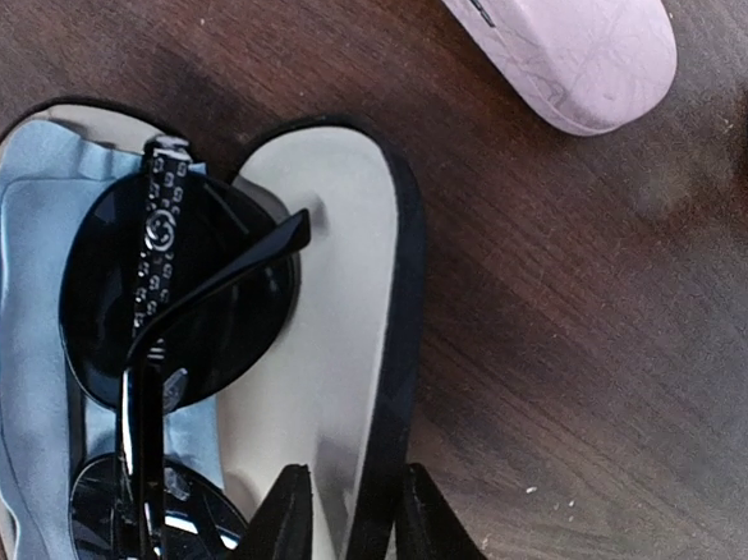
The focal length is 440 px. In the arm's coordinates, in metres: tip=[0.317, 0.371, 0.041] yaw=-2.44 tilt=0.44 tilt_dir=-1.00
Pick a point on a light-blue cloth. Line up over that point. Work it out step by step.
Light-blue cloth: at (53, 173)
Spot straight below the gripper: (354, 482)
Gap right in the image ~ -0.063 m
Gap up in the image ~ 0.071 m
Image right, in the arm's axes = (cos(yaw), sin(yaw)) = (cos(-2.44), sin(-2.44)) = (-0.764, -0.645)
Image up, in the arm's axes = (-sin(yaw), cos(yaw)) = (0.645, -0.764)
Move = gap right * image right + gap up * image up = -0.063 * (-0.764, -0.645) + 0.071 * (0.645, -0.764) = (0.094, -0.014) m
New position = tip + move = (0.317, 0.371) + (0.094, -0.014) = (0.411, 0.357) m
Distance to move = sqrt(0.094**2 + (-0.014)**2) = 0.095 m
Lined up to begin with (within 0.02 m)? 0.095 >= 0.02, so no
